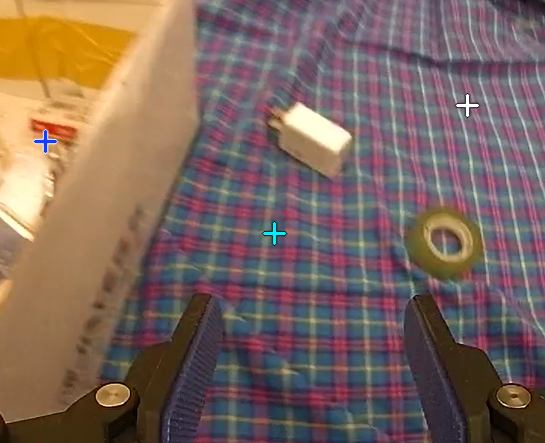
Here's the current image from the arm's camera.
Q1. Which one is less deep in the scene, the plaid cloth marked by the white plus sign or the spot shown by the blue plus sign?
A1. spot shown by the blue plus sign

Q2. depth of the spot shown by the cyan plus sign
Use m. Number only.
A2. 0.281

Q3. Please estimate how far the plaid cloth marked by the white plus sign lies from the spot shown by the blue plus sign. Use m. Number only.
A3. 0.333

